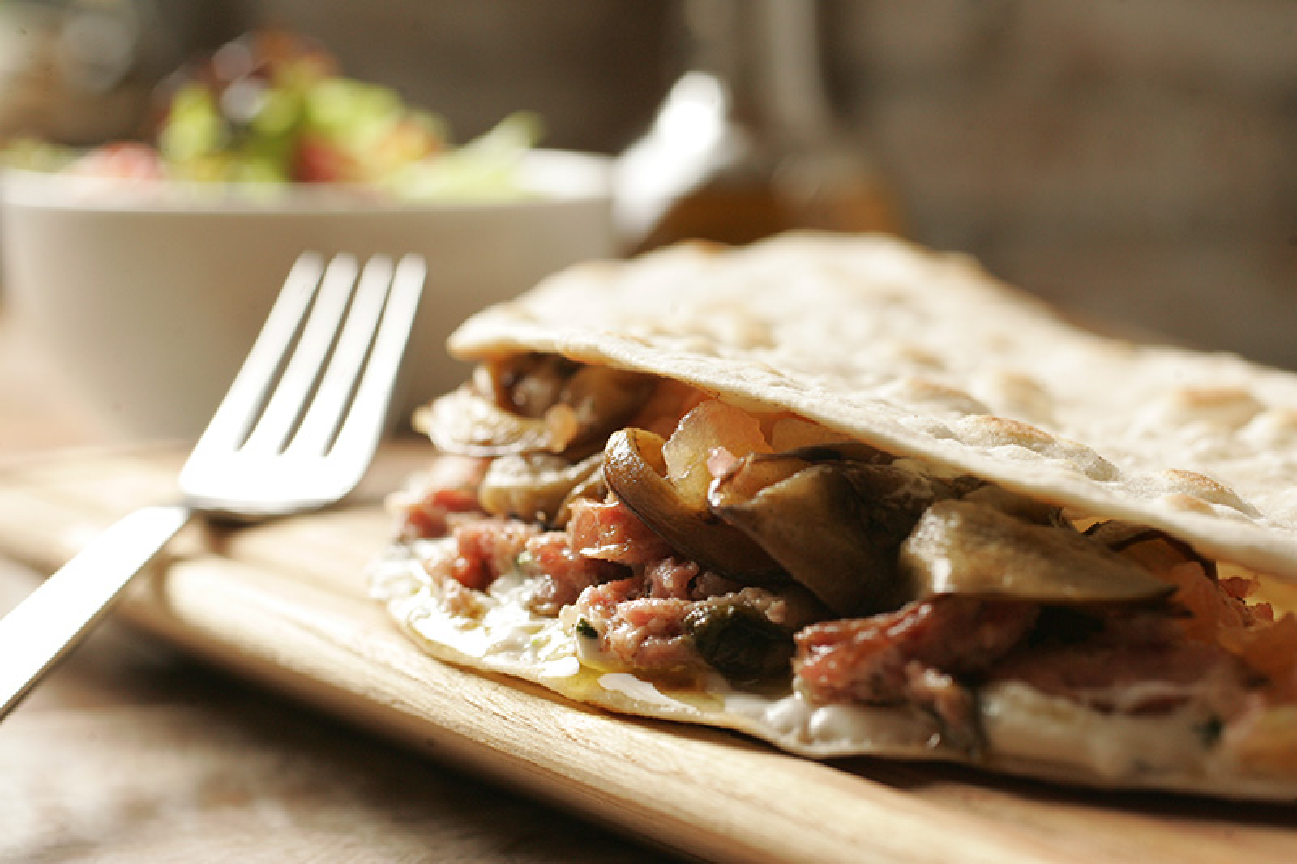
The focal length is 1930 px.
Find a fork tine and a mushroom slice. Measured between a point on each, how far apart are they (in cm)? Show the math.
Fork tine: pixel (381, 367), depth ≈ 36.3 cm
Mushroom slice: pixel (1017, 560), depth ≈ 24.7 cm
Difference in the image plane ≈ 10.1 cm
Depth difference = 36.3 - 24.7 = 11.6 cm
Distance = √(difference in the image plane² + depth difference²) = √(10.1² + 11.6²) = 15.4 cm
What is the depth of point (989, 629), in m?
0.25
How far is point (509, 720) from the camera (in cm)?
26.1
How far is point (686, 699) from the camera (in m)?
0.26
